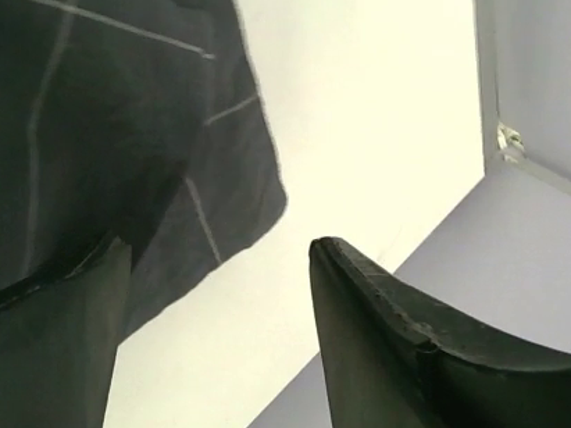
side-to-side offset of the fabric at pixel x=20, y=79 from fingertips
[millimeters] Left 52mm.
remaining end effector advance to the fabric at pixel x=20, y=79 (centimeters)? 2.8cm.
